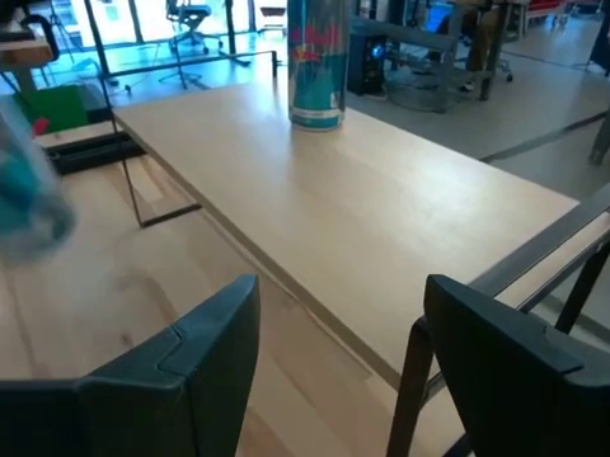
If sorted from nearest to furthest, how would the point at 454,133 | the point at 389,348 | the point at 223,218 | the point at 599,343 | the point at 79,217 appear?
the point at 389,348 < the point at 223,218 < the point at 79,217 < the point at 599,343 < the point at 454,133

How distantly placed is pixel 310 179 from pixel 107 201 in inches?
14.61

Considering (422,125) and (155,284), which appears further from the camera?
(422,125)

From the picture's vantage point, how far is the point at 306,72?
34.3 cm

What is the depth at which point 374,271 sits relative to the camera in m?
0.214

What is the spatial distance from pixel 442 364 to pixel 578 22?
21.385 ft

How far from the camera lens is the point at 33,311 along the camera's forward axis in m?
0.389

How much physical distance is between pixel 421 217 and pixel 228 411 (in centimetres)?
20.0

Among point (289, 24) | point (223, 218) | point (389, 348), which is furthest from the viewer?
point (289, 24)

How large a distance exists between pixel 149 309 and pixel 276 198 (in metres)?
0.200

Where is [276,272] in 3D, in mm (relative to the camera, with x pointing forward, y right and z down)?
(219, -15, 23)

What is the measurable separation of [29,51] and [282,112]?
1.369 meters

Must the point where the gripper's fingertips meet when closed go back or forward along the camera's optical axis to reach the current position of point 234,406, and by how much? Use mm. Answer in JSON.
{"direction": "back", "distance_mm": 26}

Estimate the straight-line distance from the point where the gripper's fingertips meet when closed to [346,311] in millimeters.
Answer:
85

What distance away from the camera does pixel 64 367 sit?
1.111 ft

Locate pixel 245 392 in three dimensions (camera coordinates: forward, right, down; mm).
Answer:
(91, -13, 36)

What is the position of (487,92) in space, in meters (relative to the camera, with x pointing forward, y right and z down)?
(3.460, 1.544, -1.157)

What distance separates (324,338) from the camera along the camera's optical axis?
1.196 feet

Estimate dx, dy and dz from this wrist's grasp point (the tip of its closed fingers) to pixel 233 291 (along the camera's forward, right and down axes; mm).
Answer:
(-15, -29, -4)

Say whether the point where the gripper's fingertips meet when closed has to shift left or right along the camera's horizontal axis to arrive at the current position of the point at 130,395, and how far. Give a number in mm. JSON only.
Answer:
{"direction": "left", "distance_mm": 32}

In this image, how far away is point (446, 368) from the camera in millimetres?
94

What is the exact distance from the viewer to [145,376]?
2.33 inches

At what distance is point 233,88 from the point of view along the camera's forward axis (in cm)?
46.8

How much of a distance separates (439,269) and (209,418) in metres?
0.170

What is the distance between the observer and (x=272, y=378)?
33.1 centimetres

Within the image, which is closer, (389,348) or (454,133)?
(389,348)

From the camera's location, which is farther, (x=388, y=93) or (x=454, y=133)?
(x=388, y=93)
